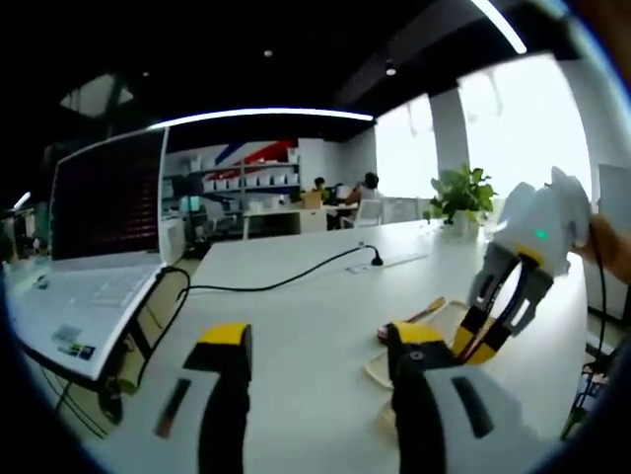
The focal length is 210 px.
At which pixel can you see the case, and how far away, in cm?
(380,370), 20.5 cm

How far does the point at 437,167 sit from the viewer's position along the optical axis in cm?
273.3

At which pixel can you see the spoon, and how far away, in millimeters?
(431,309), 324 millimeters

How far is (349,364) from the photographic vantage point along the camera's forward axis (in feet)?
0.732

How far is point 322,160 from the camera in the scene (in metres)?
5.331

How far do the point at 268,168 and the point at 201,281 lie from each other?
4.883m

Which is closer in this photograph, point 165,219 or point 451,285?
point 451,285

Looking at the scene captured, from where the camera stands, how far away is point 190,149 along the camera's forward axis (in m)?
4.288

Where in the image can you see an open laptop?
(99, 257)

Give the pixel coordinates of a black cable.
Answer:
[276,286]

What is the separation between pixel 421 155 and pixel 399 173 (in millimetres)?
671

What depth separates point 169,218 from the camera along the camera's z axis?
119.97 inches

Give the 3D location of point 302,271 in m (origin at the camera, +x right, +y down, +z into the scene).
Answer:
(-0.054, 0.105, 0.570)

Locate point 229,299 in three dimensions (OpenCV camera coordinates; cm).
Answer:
(-20.0, 14.3, 40.0)

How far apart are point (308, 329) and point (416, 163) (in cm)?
365.6

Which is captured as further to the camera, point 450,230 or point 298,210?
point 298,210

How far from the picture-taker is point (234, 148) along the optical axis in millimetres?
4703

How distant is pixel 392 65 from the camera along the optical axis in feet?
6.486

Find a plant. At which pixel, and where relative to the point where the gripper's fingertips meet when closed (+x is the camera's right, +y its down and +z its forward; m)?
(457, 197), offset (0.684, -0.227, 0.730)

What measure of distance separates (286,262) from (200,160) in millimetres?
5165

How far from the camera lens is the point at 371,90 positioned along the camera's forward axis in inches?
118.80

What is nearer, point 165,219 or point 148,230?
point 148,230
